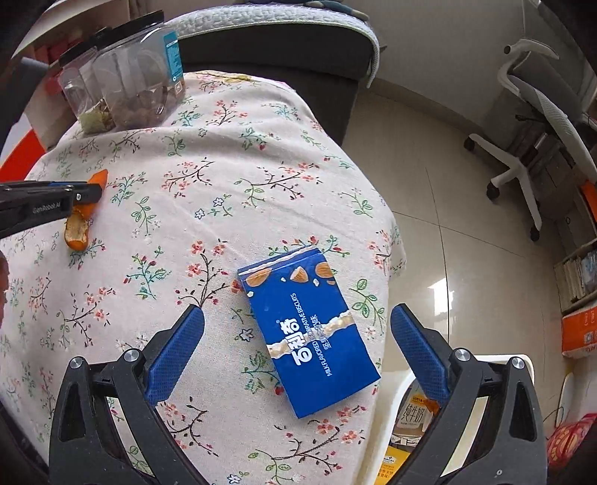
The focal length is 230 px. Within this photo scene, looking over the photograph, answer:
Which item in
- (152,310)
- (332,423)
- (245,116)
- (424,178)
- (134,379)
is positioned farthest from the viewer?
(424,178)

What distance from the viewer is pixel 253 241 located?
0.549ft

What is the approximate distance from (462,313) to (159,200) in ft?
2.010

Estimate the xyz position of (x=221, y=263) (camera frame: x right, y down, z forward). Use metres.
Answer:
(-0.055, 0.014, 0.157)

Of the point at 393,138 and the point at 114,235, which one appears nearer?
the point at 114,235

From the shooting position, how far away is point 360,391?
0.407 feet

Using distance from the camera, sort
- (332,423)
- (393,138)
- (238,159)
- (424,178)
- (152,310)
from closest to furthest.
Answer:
(332,423) → (152,310) → (238,159) → (424,178) → (393,138)

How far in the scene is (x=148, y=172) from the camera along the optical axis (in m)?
0.191

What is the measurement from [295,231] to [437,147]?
88.3 centimetres

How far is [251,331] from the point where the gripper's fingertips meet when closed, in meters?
0.038

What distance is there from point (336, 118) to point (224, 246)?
466mm

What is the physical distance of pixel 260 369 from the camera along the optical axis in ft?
0.414

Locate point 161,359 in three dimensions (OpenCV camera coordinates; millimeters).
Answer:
(-51, 43, 66)

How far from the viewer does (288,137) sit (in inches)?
9.42

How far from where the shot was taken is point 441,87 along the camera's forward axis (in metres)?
0.756

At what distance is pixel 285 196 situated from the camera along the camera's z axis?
0.623 ft

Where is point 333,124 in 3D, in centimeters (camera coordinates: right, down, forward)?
(8.5, -29.2, 50.5)

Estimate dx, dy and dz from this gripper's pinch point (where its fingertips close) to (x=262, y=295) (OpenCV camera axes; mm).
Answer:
(-22, -7, 2)

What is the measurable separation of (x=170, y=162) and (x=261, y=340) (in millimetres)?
190

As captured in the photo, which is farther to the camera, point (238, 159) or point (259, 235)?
point (238, 159)

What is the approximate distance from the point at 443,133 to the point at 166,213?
113.0 centimetres

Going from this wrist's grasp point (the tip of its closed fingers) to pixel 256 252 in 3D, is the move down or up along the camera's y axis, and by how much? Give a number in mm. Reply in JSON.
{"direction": "up", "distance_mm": 31}

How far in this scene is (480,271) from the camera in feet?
1.623

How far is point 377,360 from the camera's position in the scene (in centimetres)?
13.7

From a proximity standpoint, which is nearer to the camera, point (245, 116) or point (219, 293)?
point (219, 293)

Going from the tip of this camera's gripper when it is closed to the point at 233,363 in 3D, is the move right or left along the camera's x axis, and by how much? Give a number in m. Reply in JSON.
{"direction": "left", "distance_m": 0.042}

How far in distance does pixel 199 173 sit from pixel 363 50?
393 mm
